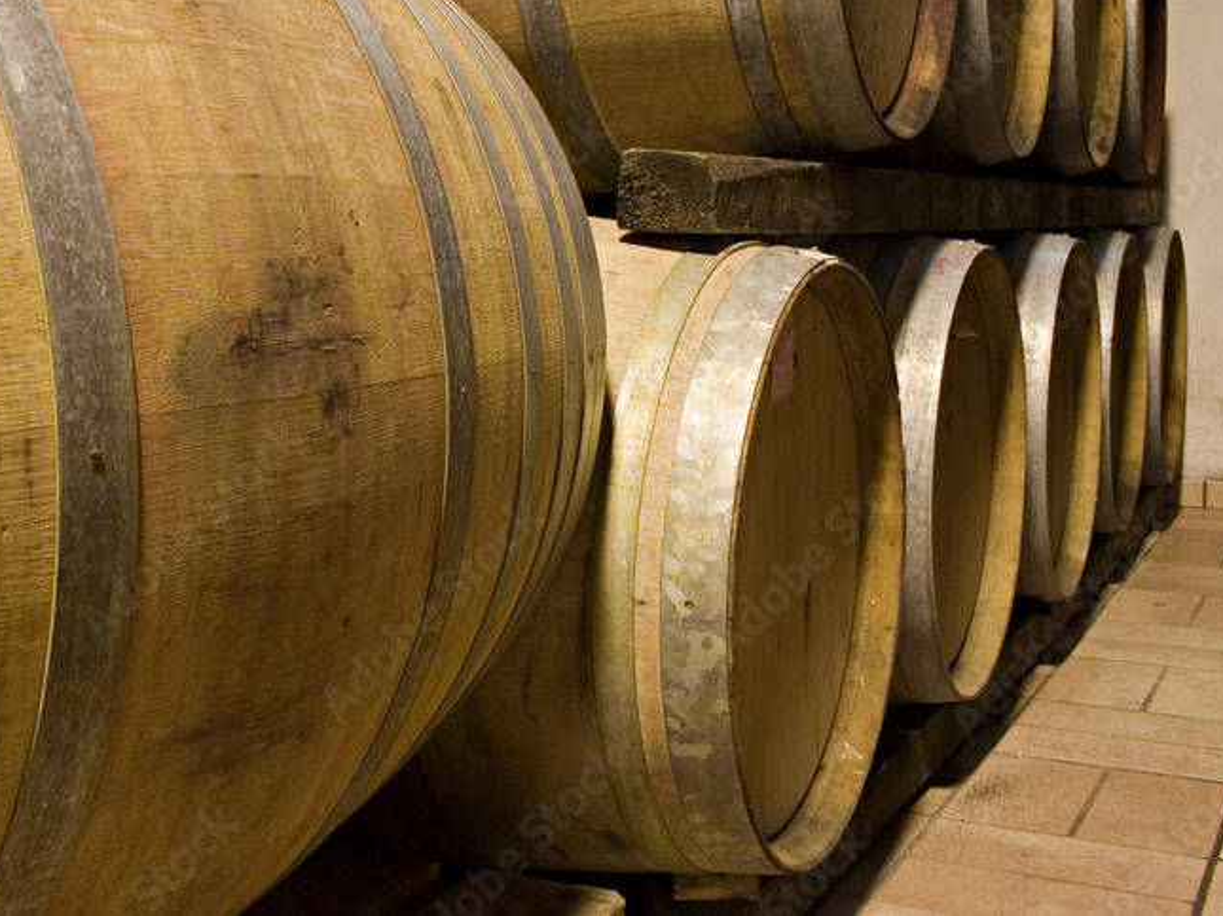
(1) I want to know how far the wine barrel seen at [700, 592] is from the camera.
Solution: Measured from the camera, the wine barrel seen at [700, 592] is 2.36m away.
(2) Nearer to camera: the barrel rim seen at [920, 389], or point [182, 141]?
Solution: Between point [182, 141] and the barrel rim seen at [920, 389], the nearer to the camera turns out to be point [182, 141].
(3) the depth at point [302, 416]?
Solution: The camera sees point [302, 416] at a depth of 1.93m.
